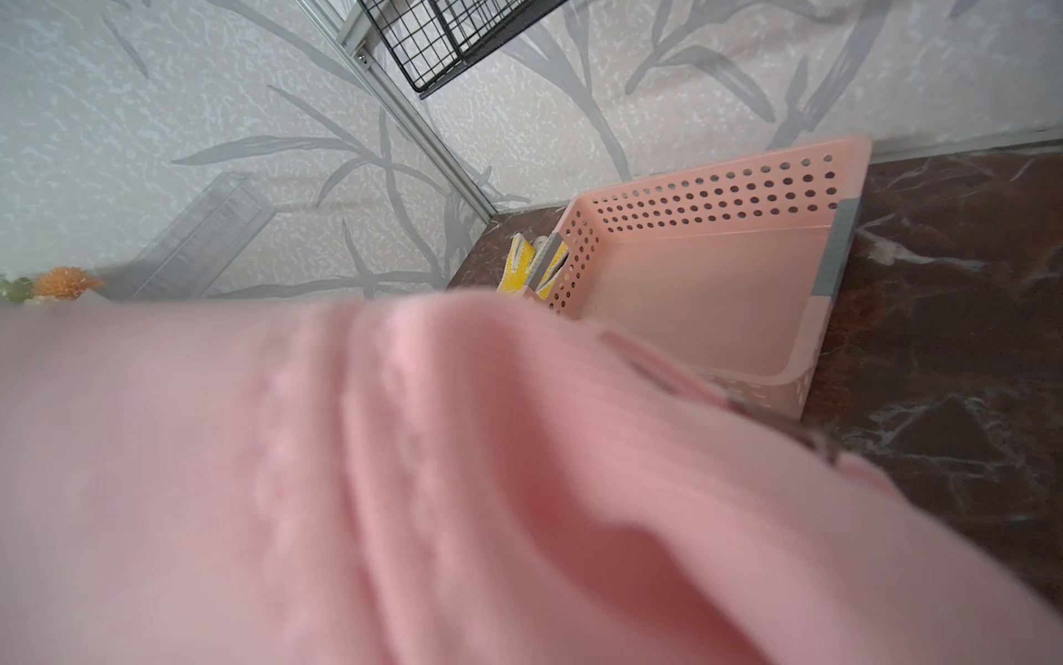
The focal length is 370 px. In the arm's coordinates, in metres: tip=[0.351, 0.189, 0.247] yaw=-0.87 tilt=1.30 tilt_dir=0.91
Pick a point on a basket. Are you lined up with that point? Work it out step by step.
Basket: pixel (710, 252)
Spot straight below the gripper: (748, 653)
Offset right in the picture ≈ 0.087 m (measured parallel to the ground, though from here the point appears left of the landing spot)
Offset up in the picture ≈ 0.318 m
Picture right, in the arm's axes = (cos(yaw), sin(yaw)) = (cos(-0.87), sin(-0.87)) = (0.645, -0.764)
Picture up, in the arm's axes = (-sin(yaw), cos(yaw)) = (0.764, 0.645)
Move = offset right × picture right + offset up × picture up = 0.087 × (0.645, -0.764) + 0.318 × (0.764, 0.645) = (0.299, 0.139) m
Goal = tip + move = (0.351, 0.189) + (0.299, 0.139) = (0.650, 0.328) m
Distance to move = √(0.299² + 0.139²) = 0.330 m
Lined up (within 0.02 m)? 0.330 ≥ 0.02, so no
